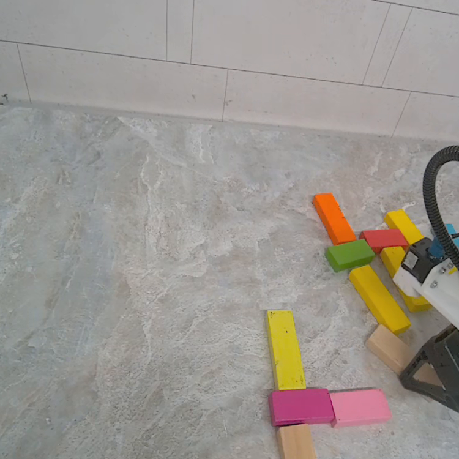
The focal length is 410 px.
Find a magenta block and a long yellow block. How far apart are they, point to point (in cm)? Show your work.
Magenta block: at (295, 406), depth ≈ 38.8 cm
Long yellow block: at (279, 319), depth ≈ 44.4 cm
Difference across the image ≈ 7.1 cm
Depth difference = 44.4 − 38.8 = 5.6 cm
Distance = √(difference across the image² + depth difference²) = √(7.1² + 5.6²) = 9.0 cm
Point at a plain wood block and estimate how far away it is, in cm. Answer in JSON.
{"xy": [295, 442], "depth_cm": 37.1}
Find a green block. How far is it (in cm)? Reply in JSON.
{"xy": [352, 253], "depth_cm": 51.5}
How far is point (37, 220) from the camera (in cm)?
47.0
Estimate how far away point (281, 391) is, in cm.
39.5
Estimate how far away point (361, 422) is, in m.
0.397
